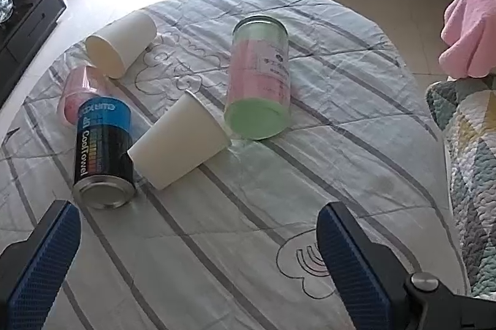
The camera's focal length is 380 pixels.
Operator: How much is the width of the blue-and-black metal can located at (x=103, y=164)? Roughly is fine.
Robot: ~5cm
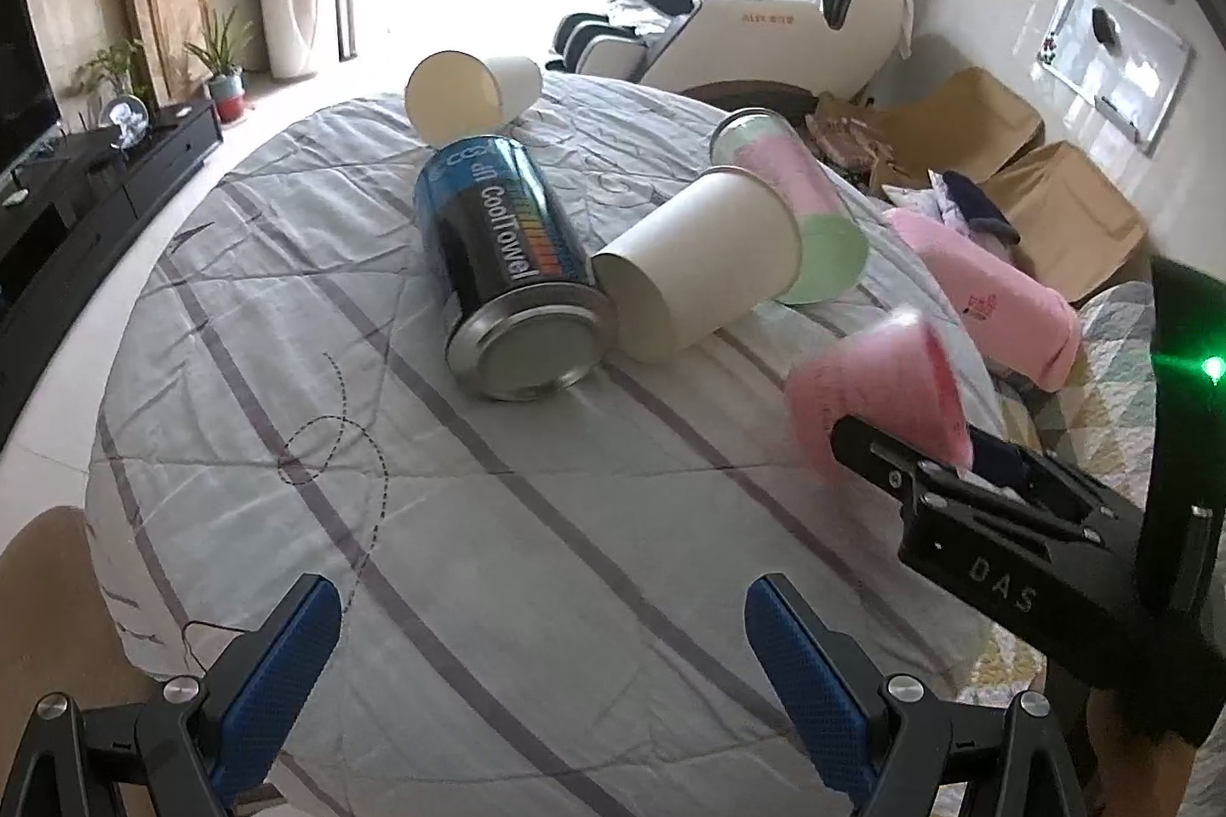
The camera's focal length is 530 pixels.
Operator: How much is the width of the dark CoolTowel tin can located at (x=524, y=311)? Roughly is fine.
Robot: ~5cm
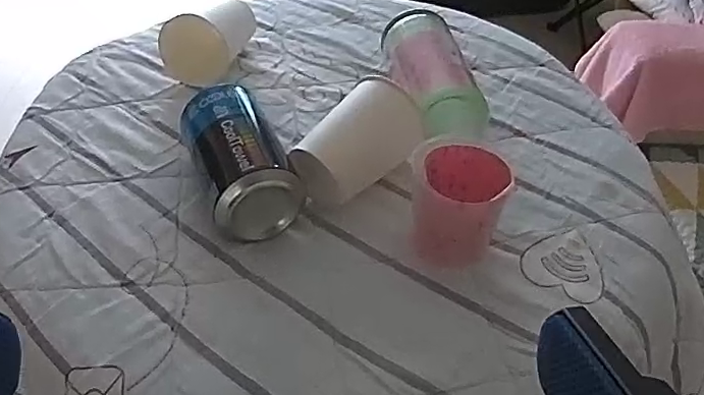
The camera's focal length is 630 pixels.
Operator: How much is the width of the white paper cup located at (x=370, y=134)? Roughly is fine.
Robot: ~6cm
